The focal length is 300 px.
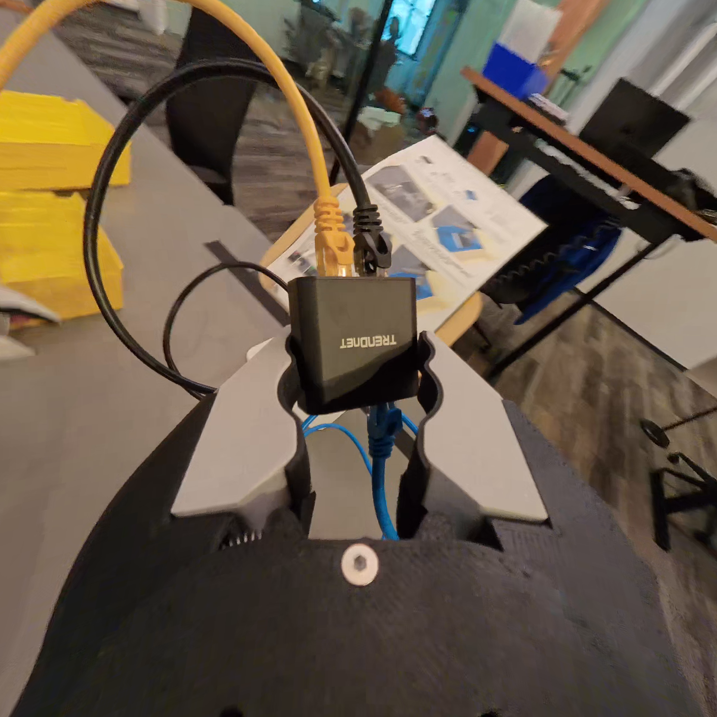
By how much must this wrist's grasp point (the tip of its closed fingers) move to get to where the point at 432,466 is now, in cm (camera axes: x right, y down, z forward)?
(1.7, 4.0, -8.2)

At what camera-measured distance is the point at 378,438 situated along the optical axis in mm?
138

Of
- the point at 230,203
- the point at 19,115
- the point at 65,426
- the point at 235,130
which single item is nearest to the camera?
the point at 65,426

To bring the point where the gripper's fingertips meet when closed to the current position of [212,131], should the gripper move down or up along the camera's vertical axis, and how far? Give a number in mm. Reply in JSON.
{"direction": "up", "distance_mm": 860}

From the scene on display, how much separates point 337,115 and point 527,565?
5540 mm

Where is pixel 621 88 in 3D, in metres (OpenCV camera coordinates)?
(1.030, -1.054, 1.176)

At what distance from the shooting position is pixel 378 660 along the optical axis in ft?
0.132

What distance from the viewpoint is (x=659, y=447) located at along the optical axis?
2.380m

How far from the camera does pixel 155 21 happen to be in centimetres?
354.8

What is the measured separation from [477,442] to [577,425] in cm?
260.2

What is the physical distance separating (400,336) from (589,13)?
2782mm

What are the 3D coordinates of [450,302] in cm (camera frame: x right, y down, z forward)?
(14.3, -8.7, 46.6)

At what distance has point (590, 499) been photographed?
64 mm

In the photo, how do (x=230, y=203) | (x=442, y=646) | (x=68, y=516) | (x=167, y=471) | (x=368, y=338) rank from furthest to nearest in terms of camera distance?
(x=230, y=203) > (x=68, y=516) > (x=368, y=338) > (x=167, y=471) > (x=442, y=646)

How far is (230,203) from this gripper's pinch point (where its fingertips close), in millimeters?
1411

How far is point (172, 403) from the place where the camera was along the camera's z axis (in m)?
0.500

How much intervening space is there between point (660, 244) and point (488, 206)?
1.345 m

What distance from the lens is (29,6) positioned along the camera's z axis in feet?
3.732

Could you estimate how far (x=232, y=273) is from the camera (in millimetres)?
737

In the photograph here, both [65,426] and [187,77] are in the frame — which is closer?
[187,77]

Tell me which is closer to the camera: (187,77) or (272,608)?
(272,608)

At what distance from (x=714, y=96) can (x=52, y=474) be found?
4845 millimetres

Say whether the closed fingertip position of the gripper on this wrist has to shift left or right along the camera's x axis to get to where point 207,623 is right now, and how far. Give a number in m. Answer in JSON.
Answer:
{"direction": "left", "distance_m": 0.022}

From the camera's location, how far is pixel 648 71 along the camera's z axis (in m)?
2.772

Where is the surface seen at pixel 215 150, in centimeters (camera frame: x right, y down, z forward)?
(-55.8, -81.2, 117.3)

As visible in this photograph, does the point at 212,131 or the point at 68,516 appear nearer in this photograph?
the point at 68,516

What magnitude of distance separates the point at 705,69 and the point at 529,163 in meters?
1.384
